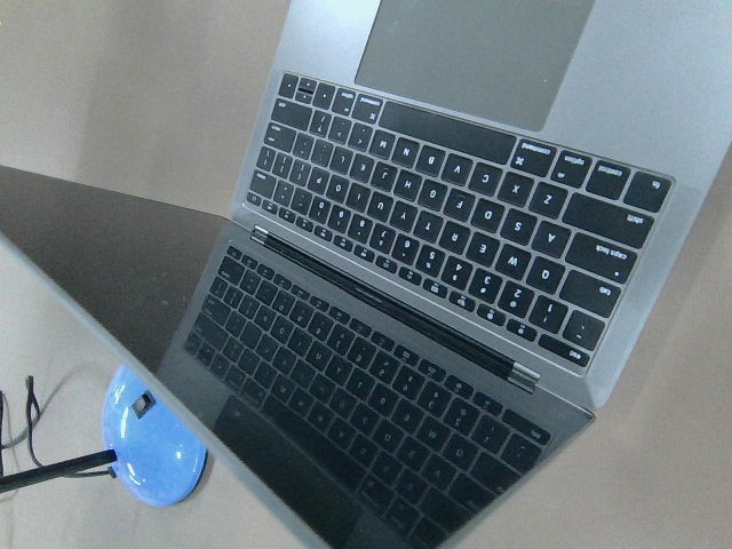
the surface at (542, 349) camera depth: 28.2 cm
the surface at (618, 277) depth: 26.2 cm
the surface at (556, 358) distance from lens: 27.8 cm
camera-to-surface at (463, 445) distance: 21.2 cm
